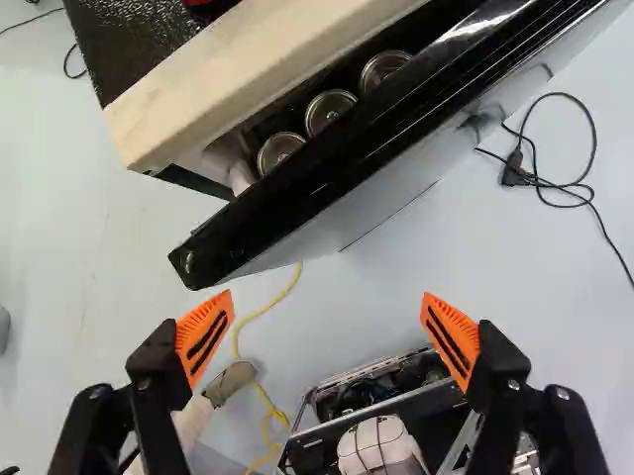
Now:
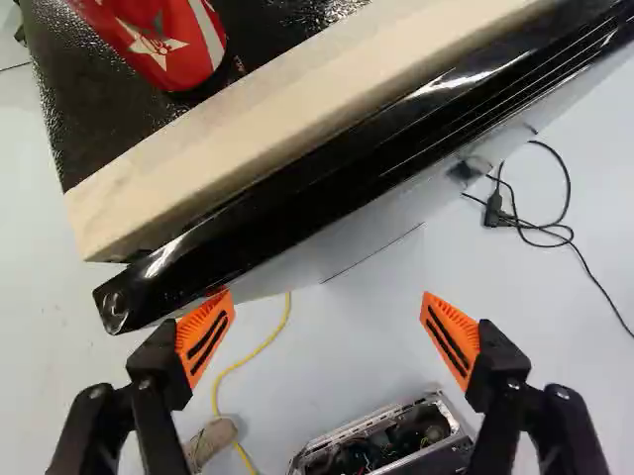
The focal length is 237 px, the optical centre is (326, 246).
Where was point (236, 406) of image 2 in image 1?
[254, 351]
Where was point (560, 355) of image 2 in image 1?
[565, 314]
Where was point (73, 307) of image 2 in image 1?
[101, 262]
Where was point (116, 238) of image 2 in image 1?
[154, 147]
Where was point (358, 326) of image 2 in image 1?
[367, 281]
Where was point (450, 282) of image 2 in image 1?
[460, 241]
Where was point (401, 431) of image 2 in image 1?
[404, 374]
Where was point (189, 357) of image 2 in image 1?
on the gripper
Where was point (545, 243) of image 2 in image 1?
[563, 204]
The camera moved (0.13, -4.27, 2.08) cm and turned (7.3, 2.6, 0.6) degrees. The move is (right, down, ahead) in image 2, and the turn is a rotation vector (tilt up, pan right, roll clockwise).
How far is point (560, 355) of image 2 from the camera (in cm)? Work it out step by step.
In image 1: (565, 314)
Lens distortion: too large to triangulate
Depth: about 80.3 cm
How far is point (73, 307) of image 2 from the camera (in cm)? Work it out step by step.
In image 1: (101, 262)
Lens distortion: too large to triangulate
Depth: about 101.9 cm
